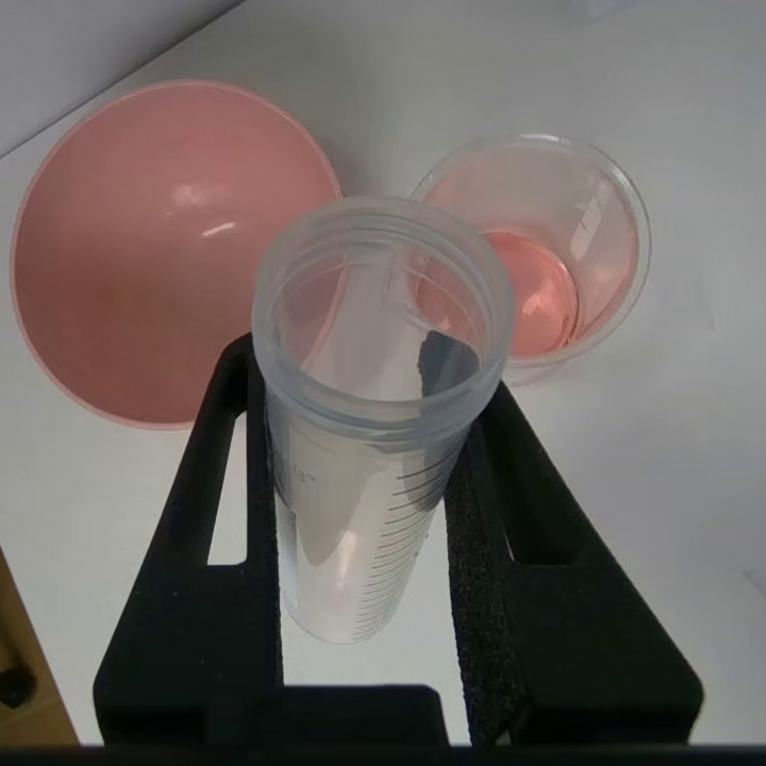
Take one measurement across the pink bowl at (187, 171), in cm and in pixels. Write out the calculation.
True size ≈ 14.9 cm
Opposite edges: (57, 383), (248, 91)
Size in the image = √((248 - 57)² + (383 - 91)²) = 349 px
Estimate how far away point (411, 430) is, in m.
0.09
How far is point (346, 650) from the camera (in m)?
0.33
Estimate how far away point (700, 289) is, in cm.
31.1
